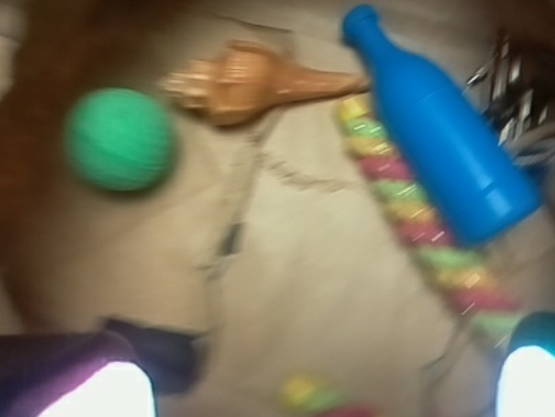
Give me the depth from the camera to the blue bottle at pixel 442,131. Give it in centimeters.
It's 17.3cm away.
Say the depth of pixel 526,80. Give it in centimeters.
Depth: 19.1cm.
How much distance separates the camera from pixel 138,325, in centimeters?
It's roughly 19.5cm from the lens.
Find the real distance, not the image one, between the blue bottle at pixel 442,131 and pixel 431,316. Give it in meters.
Just about 0.076m.
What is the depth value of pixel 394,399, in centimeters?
Estimated at 18.3cm.
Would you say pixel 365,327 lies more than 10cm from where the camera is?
Yes
